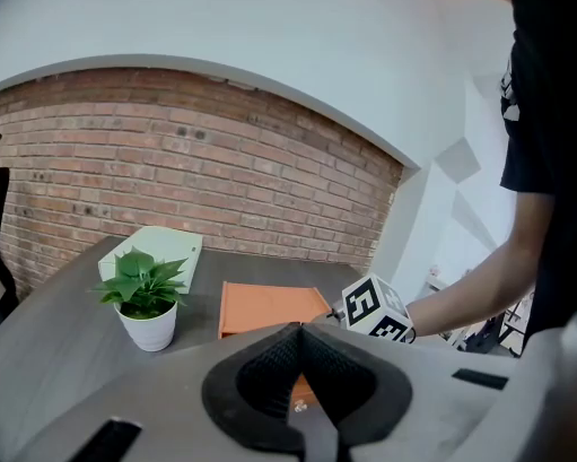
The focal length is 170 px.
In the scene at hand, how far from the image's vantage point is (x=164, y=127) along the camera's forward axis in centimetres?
52.7

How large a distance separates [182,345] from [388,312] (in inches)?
14.18

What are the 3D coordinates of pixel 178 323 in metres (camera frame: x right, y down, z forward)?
(-0.243, 0.198, 0.312)

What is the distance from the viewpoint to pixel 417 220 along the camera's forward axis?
803 mm

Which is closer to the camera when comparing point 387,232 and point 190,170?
point 190,170

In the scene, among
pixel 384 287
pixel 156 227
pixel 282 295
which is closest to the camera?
pixel 384 287

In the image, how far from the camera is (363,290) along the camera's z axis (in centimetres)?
21.0

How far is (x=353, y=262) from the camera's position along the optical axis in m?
1.00

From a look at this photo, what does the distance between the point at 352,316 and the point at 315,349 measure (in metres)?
0.15

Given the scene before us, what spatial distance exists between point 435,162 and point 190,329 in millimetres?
1268

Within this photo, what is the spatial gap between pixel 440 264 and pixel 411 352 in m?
1.91

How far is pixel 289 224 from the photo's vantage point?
798mm

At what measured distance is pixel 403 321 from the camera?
16.5 centimetres

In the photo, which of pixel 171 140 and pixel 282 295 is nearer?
pixel 282 295

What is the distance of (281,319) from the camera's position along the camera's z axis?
12.60 inches

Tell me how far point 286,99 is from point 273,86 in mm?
124

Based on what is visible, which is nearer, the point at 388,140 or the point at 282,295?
the point at 282,295

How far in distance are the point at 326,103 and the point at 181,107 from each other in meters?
0.55

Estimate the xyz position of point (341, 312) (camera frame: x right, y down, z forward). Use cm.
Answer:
(7.8, 12.0, 22.8)

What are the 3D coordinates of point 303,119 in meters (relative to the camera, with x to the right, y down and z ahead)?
(0.058, -0.491, 0.677)

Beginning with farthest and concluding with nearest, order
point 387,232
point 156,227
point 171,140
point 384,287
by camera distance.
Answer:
point 387,232
point 156,227
point 171,140
point 384,287

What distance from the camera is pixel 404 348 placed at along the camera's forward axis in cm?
5.5

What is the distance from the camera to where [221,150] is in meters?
0.62
